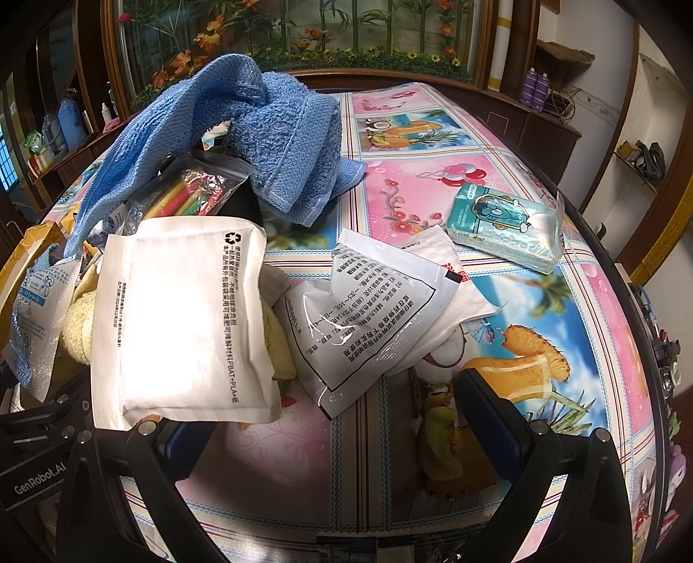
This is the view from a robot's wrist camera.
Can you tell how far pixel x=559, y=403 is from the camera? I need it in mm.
103

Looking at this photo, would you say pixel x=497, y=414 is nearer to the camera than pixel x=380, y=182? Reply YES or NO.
YES

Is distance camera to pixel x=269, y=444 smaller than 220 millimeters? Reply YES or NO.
YES

